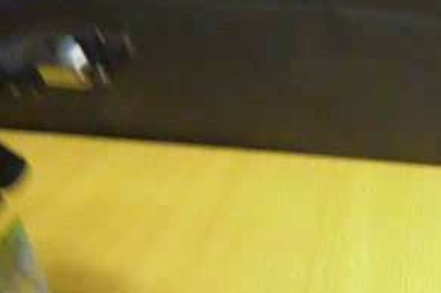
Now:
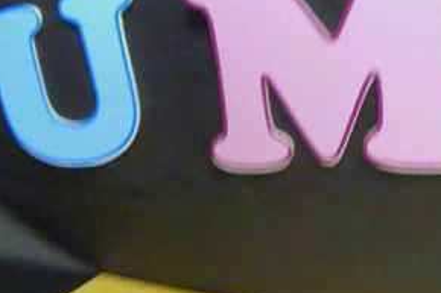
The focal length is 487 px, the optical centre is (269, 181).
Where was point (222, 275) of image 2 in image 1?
[23, 102]
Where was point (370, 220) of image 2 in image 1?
[175, 9]
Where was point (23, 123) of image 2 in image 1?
out of view
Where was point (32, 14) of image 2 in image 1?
out of view
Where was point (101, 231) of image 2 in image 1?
out of view
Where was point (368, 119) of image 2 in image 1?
out of view
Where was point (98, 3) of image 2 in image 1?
out of view
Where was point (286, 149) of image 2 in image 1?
out of view
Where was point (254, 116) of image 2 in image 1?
out of view
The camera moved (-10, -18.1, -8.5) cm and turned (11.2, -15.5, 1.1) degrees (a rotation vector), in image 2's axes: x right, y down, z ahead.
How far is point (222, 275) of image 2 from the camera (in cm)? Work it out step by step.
Match in image 1: (23, 102)
Lens distortion: too large to triangulate
Estimated depth ≈ 85.0 cm
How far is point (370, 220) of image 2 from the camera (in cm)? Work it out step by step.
Match in image 1: (175, 9)
Lens distortion: too large to triangulate
Estimated depth ≈ 65.9 cm
